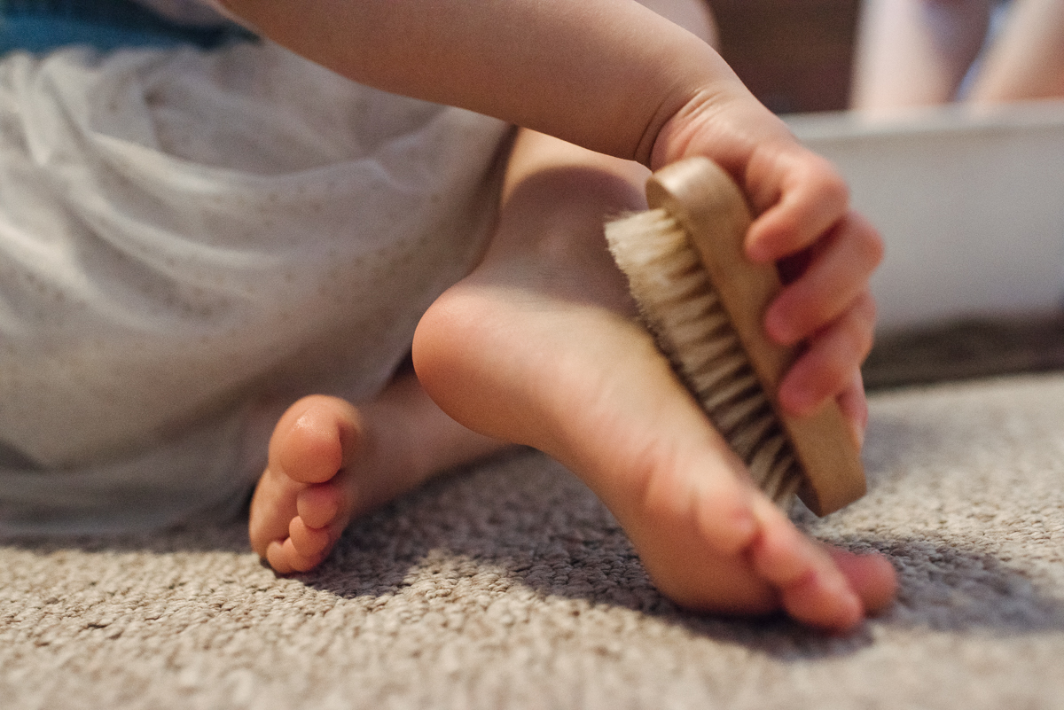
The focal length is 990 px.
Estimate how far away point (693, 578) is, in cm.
22.0
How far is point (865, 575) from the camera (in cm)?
21.9
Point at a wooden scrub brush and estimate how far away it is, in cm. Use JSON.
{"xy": [730, 332], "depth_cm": 23.8}
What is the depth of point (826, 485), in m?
0.242
